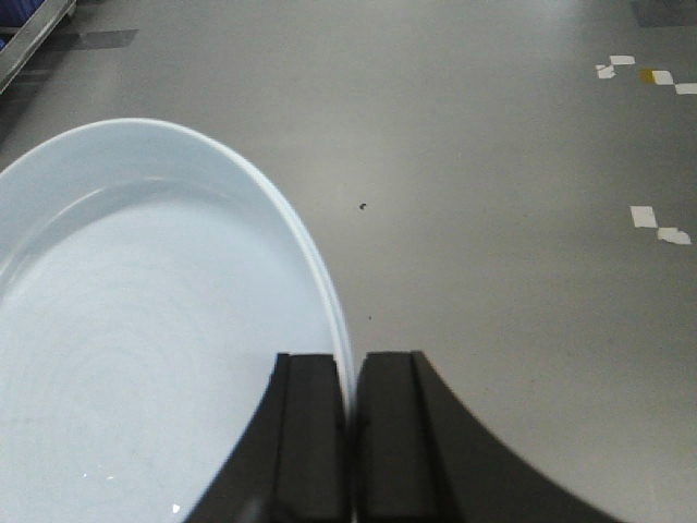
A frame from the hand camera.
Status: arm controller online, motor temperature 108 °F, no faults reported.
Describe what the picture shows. Dark gripper jaws hold the rim of a round white dish above a plain grey surface with some small white checkered marks on the right.
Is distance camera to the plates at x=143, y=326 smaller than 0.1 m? No
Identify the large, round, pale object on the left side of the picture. It looks like a shallow white plate or bowl, partly cut off by the edge of the photo.
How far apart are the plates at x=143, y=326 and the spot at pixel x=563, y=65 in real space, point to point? Around 1.83 m.
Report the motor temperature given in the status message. The motor temperature is 108 °F.
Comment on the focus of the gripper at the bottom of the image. The dark gripper jaws look blurry and out of focus.
